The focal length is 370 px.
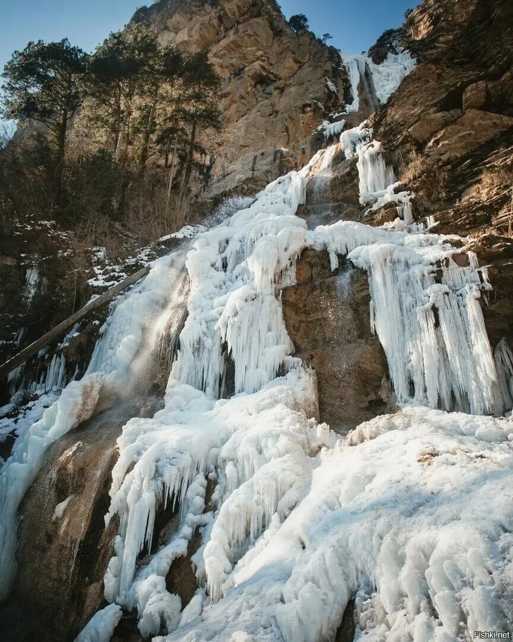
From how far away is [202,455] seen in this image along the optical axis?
5.20m

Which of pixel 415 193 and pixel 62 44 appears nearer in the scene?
pixel 415 193

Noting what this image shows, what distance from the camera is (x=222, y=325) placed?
7469 mm

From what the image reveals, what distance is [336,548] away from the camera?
2961 mm

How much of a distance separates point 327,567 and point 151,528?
9.06 ft

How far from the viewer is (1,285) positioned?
11.1 meters

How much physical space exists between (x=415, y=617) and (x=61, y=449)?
5.73 meters

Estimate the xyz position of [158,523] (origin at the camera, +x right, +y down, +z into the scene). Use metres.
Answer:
(-1.28, 2.65, 4.85)

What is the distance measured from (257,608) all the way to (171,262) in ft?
29.9

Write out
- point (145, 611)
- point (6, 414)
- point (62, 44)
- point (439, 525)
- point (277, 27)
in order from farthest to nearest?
1. point (277, 27)
2. point (62, 44)
3. point (6, 414)
4. point (145, 611)
5. point (439, 525)

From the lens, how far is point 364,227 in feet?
26.7

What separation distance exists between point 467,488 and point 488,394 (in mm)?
2817

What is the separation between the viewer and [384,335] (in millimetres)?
6629

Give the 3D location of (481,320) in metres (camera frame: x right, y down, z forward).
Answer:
(3.49, -0.01, 5.73)

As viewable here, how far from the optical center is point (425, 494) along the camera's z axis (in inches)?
125

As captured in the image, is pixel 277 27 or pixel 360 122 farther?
pixel 277 27

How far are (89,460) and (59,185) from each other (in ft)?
42.7

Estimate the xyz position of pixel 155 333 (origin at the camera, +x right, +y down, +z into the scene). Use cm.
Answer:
(-238, 30, 876)

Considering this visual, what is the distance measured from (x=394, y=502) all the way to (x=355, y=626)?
3.23ft

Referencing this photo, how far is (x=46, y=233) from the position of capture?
43.9 ft

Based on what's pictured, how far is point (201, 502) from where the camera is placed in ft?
15.8

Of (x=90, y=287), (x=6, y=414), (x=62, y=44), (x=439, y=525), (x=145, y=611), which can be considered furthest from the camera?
(x=62, y=44)
